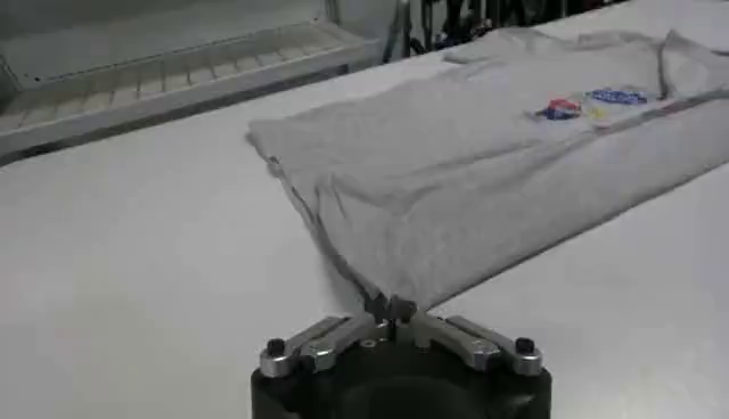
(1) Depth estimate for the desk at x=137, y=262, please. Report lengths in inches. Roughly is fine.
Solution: 12 in
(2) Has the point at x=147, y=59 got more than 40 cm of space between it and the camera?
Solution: yep
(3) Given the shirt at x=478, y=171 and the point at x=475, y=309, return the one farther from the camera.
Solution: the shirt at x=478, y=171
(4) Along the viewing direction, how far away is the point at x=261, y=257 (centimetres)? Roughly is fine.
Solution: 29 cm
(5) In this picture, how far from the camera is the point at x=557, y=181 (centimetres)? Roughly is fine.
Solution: 31 cm
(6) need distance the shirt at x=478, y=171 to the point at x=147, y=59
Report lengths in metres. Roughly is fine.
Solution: 1.12 m
